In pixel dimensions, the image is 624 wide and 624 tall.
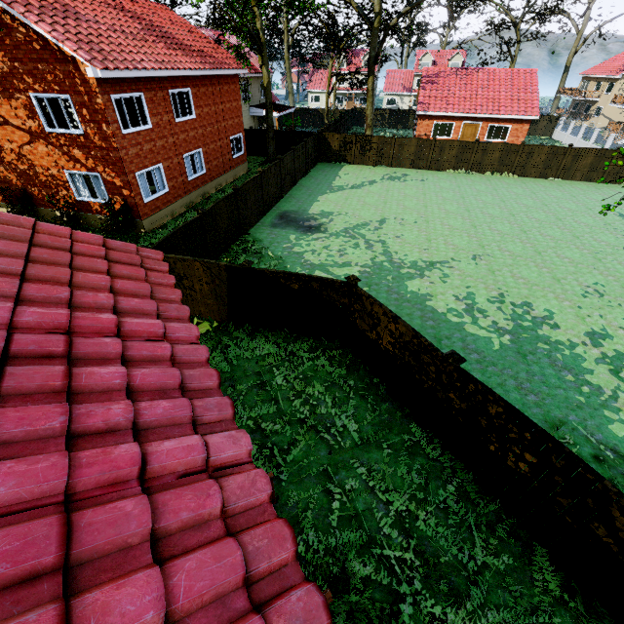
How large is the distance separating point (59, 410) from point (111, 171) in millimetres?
15505

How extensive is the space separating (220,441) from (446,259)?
13824mm

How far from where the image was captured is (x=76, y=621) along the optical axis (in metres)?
1.67

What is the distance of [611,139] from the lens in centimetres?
2975

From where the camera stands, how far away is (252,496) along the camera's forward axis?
2.79 meters

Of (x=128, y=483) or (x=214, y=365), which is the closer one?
(x=128, y=483)

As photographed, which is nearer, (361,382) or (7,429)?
(7,429)

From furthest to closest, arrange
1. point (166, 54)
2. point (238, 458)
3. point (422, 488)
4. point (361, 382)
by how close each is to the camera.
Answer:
point (166, 54) → point (361, 382) → point (422, 488) → point (238, 458)

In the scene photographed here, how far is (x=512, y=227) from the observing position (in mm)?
17422

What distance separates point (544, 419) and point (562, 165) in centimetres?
2586

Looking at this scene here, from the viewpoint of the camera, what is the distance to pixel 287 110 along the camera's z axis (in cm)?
3391

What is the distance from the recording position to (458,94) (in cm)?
2984

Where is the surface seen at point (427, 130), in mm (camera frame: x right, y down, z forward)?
(11468, -18049, 30969)

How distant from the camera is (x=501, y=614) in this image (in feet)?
16.3

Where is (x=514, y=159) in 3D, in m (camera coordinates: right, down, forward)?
(16.30, -12.30, 25.14)

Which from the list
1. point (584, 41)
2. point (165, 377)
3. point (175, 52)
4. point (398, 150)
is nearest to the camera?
point (165, 377)

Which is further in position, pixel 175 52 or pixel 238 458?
pixel 175 52

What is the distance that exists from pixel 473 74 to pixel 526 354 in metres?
33.7

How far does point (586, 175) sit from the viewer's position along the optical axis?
2459 cm

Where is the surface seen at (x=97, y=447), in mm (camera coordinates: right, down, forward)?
(-1789, 1123, 2596)

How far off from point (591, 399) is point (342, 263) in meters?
9.46

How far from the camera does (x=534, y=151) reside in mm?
24500

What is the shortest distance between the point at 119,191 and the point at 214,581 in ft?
56.1
